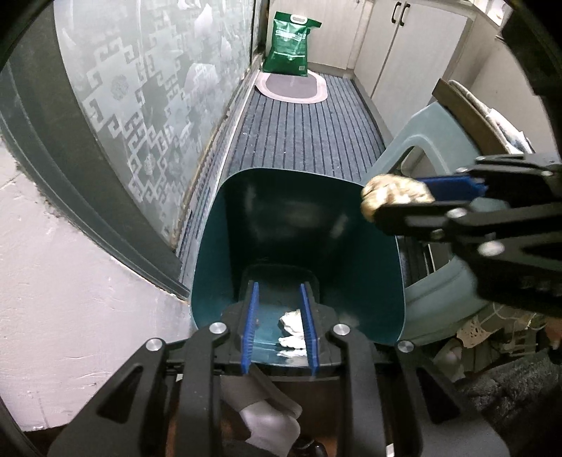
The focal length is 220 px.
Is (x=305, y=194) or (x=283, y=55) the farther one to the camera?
(x=283, y=55)

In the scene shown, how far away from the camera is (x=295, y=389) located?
1.238 ft

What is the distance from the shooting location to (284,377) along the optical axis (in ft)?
1.26

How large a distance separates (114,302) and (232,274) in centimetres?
25.8

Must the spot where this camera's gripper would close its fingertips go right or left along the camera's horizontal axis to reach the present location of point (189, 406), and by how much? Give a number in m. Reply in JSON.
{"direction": "left", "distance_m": 0.024}

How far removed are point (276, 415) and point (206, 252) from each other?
340 mm

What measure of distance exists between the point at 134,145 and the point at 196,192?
0.24 meters

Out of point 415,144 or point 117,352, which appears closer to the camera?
point 117,352

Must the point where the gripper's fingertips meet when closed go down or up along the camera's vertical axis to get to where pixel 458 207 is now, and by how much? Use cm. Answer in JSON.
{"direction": "up", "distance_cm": 4.6}

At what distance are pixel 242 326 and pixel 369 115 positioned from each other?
3.726 ft

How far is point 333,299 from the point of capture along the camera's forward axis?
0.40m

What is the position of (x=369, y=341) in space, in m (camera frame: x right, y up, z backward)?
(0.036, -0.043, -0.072)

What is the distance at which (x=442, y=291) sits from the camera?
16.8 cm

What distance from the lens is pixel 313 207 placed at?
1.034ft

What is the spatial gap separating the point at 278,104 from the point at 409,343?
990mm

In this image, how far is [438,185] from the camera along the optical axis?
9.9cm

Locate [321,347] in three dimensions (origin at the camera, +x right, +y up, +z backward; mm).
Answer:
(16, -43, -72)

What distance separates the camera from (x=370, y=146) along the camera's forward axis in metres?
0.77

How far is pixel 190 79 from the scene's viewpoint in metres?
0.28

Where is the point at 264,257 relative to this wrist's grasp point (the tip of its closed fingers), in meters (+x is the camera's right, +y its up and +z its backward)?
(-0.030, -0.016, -0.325)

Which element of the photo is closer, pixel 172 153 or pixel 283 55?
pixel 172 153

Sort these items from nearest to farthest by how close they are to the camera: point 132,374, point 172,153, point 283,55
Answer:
point 132,374
point 172,153
point 283,55

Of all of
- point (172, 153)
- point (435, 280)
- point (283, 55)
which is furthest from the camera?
point (283, 55)

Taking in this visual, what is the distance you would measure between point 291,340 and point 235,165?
20.24 inches

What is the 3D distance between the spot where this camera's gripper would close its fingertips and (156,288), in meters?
0.17

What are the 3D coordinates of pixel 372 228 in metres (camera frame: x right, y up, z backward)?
(0.131, 0.006, -0.284)

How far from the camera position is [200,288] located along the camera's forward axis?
0.672ft
